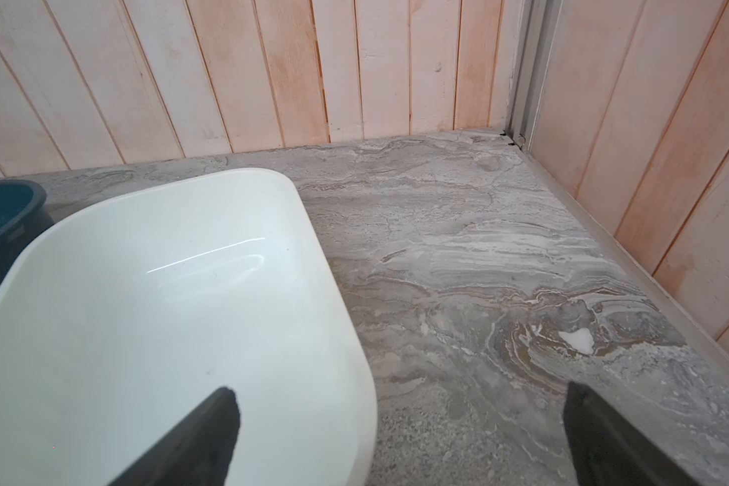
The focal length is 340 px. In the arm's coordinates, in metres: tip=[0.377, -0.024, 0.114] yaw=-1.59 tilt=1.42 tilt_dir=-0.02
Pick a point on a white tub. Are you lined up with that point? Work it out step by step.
White tub: pixel (172, 295)
Going straight down, the gripper lands: below the image
Offset right in the image ≈ -0.169 m
Offset up in the image ≈ 0.128 m
Image right, in the arm's axes = (cos(yaw), sin(yaw)) = (cos(-1.59), sin(-1.59)) = (-0.019, -1.000)
Image up, in the arm's axes = (-sin(yaw), cos(yaw)) = (1.000, -0.019)
Move = offset right · image right + offset up · image up = -0.169 · (-0.019, -1.000) + 0.128 · (1.000, -0.019) = (0.131, 0.167) m
New position = tip + move = (0.377, -0.024) + (0.131, 0.167) = (0.508, 0.143) m
Distance to move = √(0.131² + 0.167²) = 0.212 m
Lined up (within 0.02 m)? 0.212 ≥ 0.02, so no
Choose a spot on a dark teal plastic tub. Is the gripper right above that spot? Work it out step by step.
Dark teal plastic tub: pixel (9, 199)
Going straight down, the gripper lands: below the image
Offset right in the image ≈ -0.308 m
Offset up in the image ≈ 0.180 m
Image right, in the arm's axes = (cos(yaw), sin(yaw)) = (cos(-1.59), sin(-1.59)) = (-0.019, -1.000)
Image up, in the arm's axes = (-sin(yaw), cos(yaw)) = (1.000, -0.019)
Move = offset right · image right + offset up · image up = -0.308 · (-0.019, -1.000) + 0.180 · (1.000, -0.019) = (0.186, 0.305) m
New position = tip + move = (0.377, -0.024) + (0.186, 0.305) = (0.563, 0.281) m
Distance to move = √(0.186² + 0.305²) = 0.357 m
Lined up (within 0.02 m)? 0.357 ≥ 0.02, so no
